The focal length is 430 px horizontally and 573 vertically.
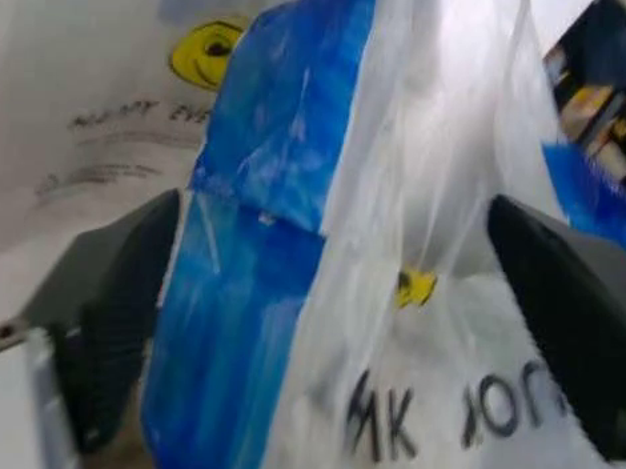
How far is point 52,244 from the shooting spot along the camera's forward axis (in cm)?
38.9

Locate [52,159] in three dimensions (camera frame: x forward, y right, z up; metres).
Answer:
(0.311, -0.191, 0.041)

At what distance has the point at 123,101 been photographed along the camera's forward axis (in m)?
0.305

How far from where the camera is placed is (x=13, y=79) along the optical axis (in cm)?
25.2

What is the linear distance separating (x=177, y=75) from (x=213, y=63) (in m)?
0.028

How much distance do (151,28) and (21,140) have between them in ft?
0.352

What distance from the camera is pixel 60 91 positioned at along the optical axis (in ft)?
0.891

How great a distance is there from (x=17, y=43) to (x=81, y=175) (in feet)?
0.366

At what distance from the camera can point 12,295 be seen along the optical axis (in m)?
0.411

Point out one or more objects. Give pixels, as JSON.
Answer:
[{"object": "bag", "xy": [314, 249]}]

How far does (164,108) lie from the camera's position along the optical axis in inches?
13.14

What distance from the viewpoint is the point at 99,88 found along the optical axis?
0.285 meters

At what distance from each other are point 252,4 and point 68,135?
0.488 feet

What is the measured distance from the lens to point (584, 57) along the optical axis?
957mm

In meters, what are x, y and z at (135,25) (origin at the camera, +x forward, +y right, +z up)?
(0.265, -0.111, 0.098)
